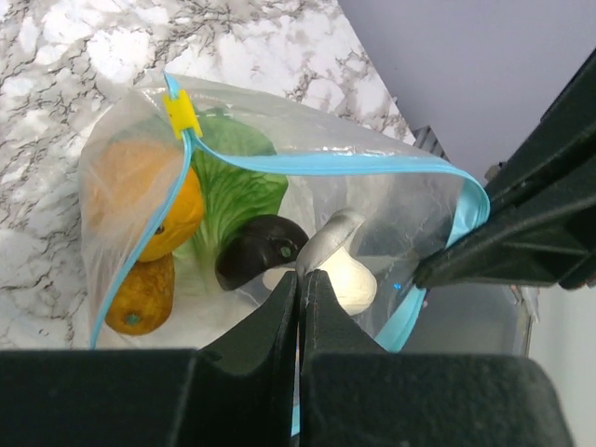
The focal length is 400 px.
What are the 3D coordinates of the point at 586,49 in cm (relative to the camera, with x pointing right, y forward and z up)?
(41.3, 55.0, 24.9)

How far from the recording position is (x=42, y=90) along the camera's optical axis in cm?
31.3

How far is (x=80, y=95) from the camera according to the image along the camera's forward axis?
33.2cm

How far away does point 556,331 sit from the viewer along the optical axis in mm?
2076

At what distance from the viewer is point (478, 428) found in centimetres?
2.9

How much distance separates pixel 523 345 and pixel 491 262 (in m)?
0.902

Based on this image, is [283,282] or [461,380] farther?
[283,282]

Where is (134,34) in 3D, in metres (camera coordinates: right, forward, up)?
(-0.147, 0.374, 0.171)

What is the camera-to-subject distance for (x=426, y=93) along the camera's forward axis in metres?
0.703

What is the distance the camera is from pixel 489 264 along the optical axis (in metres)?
0.167

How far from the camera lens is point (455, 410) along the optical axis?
30 millimetres

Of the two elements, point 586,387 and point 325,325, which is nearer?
point 325,325

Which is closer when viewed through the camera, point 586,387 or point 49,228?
point 49,228

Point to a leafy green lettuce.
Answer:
[237, 182]

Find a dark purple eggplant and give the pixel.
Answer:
(258, 251)

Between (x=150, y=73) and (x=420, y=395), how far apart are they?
0.406 m

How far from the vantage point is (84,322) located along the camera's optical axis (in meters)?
0.302

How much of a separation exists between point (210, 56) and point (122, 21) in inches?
3.53

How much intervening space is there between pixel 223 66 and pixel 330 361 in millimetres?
453
